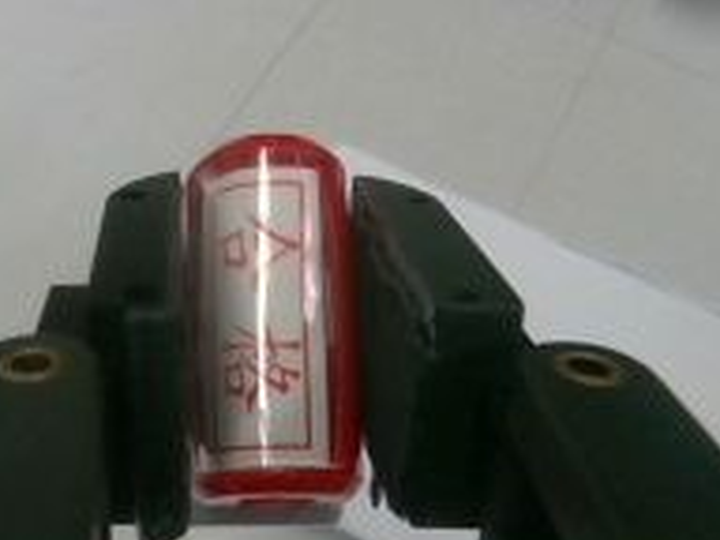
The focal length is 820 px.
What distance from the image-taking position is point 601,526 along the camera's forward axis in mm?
66

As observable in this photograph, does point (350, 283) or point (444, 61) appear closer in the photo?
point (350, 283)

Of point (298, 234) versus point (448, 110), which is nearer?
point (298, 234)

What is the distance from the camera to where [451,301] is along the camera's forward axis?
86mm

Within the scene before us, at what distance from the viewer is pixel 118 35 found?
27.1 centimetres

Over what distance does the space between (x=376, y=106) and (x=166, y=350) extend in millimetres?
203

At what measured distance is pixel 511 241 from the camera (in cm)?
25.4

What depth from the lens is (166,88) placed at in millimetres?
263

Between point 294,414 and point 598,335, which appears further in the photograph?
point 598,335

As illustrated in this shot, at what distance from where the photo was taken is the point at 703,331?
0.250 meters

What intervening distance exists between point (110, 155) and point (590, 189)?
150 millimetres

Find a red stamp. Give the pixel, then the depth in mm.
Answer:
(268,331), 102 mm

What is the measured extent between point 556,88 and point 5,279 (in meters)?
0.190

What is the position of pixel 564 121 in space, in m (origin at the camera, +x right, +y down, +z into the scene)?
(0.064, -0.048, 0.285)

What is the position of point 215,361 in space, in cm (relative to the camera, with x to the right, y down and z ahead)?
(-1.8, 1.2, 10.1)

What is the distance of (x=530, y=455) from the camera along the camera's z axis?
0.258ft

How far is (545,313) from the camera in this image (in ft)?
0.799

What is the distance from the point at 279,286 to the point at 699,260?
0.644ft
